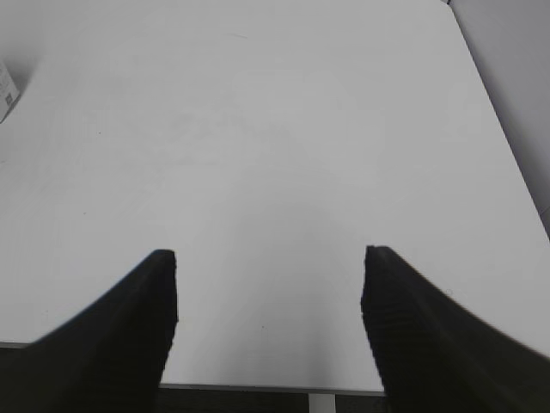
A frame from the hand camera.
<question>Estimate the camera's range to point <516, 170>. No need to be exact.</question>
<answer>48 cm.</answer>
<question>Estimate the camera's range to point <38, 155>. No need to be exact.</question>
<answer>43 cm.</answer>
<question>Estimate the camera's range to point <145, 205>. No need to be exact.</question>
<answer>40 cm.</answer>
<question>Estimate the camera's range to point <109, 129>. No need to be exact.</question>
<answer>46 cm.</answer>
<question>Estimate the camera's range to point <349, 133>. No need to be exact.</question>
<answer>49 cm.</answer>
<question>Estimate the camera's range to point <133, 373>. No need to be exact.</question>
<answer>9 cm.</answer>
